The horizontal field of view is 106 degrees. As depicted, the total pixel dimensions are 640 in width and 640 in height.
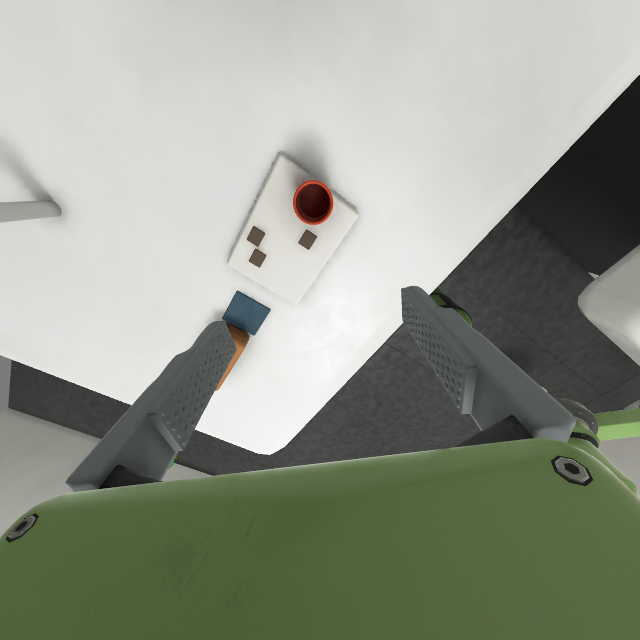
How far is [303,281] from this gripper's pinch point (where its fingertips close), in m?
0.219

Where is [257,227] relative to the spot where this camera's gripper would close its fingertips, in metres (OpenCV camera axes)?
(-0.079, -0.123, 0.174)

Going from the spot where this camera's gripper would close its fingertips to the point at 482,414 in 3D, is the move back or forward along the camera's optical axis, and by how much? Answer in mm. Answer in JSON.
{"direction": "back", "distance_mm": 69}

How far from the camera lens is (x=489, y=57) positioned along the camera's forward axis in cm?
25.0

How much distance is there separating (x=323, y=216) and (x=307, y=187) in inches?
1.72

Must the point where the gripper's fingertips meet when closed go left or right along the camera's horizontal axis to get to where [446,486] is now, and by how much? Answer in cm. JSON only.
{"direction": "right", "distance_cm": 2.3}

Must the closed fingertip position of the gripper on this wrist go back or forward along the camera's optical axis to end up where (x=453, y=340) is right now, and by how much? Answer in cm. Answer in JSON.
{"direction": "back", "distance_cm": 5.9}

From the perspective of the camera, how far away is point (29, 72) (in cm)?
25.7

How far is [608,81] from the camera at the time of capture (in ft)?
0.858

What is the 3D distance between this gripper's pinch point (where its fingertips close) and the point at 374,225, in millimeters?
237

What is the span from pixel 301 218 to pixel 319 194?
56 mm

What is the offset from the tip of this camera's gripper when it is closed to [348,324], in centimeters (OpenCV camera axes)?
(5.1, 0.7, 25.6)

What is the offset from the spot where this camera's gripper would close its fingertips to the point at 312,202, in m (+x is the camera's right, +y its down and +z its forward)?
(-0.005, -0.148, 0.157)

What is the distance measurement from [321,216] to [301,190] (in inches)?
1.48

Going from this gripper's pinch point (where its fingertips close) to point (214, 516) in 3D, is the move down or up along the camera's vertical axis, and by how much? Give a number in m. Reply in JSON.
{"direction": "down", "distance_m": 0.032}

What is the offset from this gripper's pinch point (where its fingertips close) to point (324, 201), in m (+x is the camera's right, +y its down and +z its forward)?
(0.010, -0.149, 0.157)

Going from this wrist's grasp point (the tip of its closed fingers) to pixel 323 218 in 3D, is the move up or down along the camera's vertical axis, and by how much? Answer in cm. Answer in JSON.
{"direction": "up", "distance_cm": 11.4}

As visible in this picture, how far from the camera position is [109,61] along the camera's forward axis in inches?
9.94

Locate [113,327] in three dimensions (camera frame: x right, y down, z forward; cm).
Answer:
(-34.7, 1.3, 40.6)

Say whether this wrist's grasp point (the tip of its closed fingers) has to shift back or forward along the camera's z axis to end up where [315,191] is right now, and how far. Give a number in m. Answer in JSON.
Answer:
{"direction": "forward", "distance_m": 0.152}
